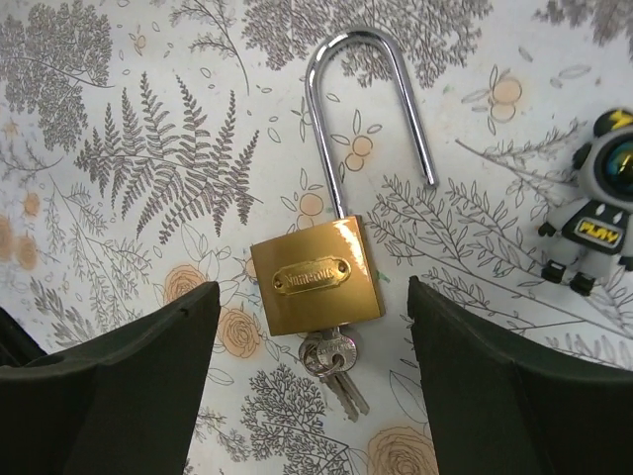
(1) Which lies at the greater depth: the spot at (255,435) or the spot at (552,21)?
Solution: The spot at (255,435) is more distant.
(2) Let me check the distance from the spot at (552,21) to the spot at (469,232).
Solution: approx 8.2cm
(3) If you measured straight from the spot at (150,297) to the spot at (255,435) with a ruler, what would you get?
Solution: Approximately 10.5cm.
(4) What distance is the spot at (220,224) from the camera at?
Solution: Roughly 21.5cm from the viewpoint.
